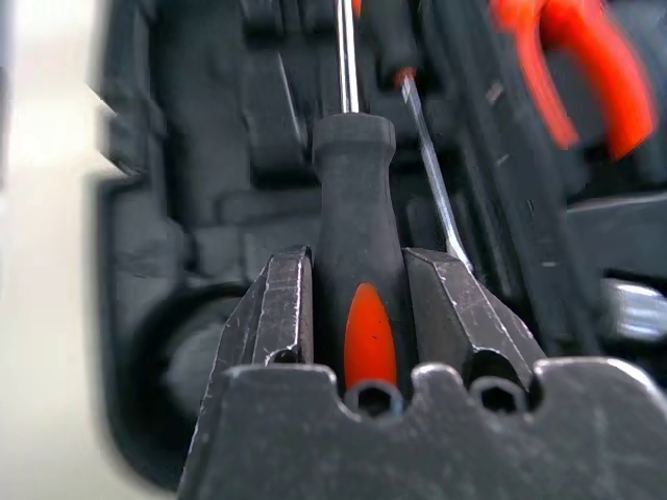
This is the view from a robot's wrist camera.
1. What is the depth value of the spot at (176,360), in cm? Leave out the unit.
12.9
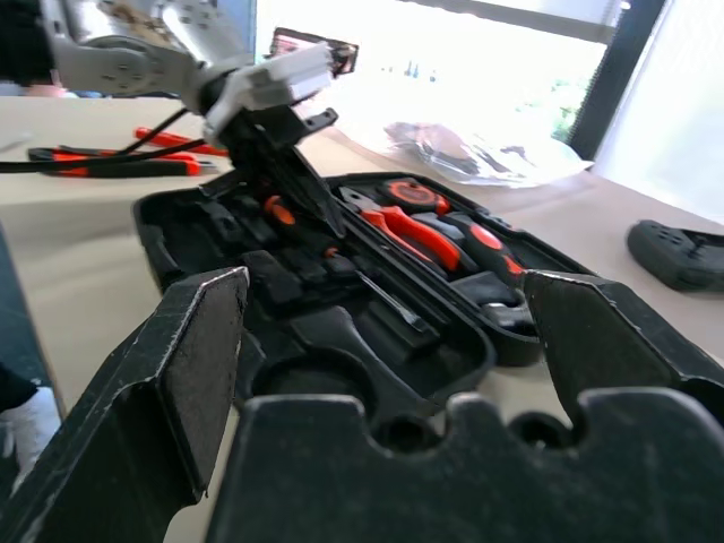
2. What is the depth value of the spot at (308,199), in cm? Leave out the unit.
31.7
